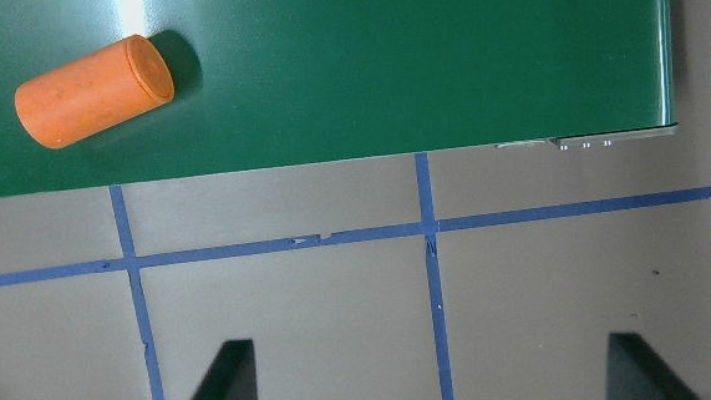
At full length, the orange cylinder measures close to four inches.
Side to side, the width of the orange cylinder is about two inches.
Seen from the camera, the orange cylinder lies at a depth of fourteen inches.
